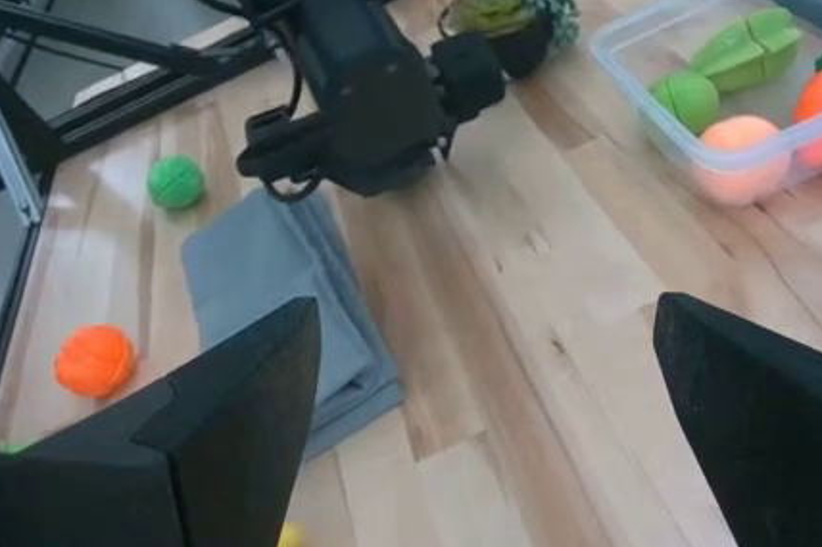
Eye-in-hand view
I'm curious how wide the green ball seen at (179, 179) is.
5.0cm
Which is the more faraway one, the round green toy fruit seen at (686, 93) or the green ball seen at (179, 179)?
the green ball
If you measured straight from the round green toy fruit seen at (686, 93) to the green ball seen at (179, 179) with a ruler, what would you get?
44.0cm
